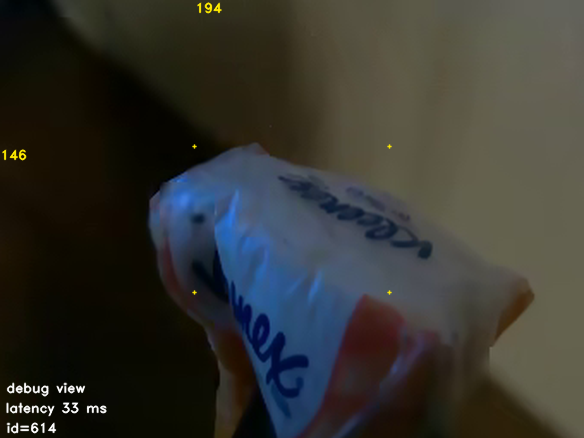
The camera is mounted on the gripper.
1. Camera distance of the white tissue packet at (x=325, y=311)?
about 2.7 in
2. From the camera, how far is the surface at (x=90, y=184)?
about 8.2 in
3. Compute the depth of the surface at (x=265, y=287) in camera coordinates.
about 3.0 in
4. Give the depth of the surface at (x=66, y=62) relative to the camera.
about 8.2 in
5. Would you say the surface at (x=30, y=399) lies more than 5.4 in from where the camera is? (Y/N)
Y
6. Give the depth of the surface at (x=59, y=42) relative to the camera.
about 8.2 in
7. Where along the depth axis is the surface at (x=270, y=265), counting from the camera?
about 3.1 in
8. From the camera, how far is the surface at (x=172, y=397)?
about 8.5 in
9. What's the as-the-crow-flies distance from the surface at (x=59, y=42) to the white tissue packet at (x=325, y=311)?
about 7.1 in
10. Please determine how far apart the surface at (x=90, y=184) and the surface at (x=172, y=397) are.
about 3.4 in
